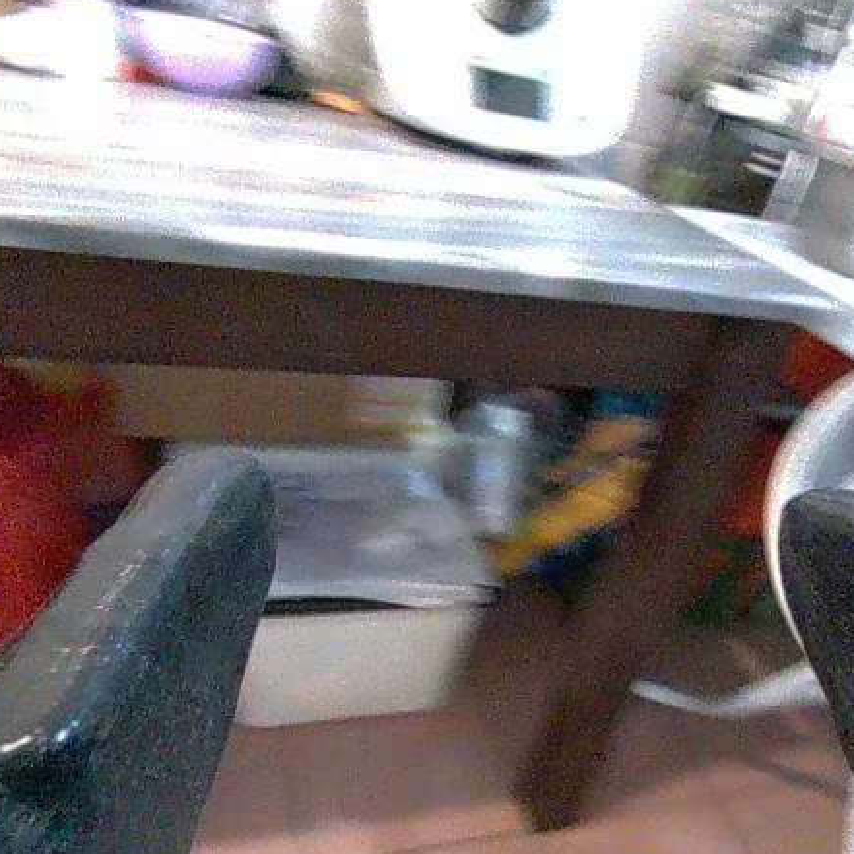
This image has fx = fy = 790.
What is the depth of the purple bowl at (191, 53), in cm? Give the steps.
True span ≈ 16.3 cm
Edge pixels: (123, 38), (275, 72)
Span in pixels = √((275 - 123)² + (72 - 38)²) = 156 px
Distance = focal length × true span / span in pixels = 790 × 16.3 / 156 = 82.5 cm
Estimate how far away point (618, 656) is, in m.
0.835
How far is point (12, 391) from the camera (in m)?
0.782
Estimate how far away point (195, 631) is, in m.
0.074
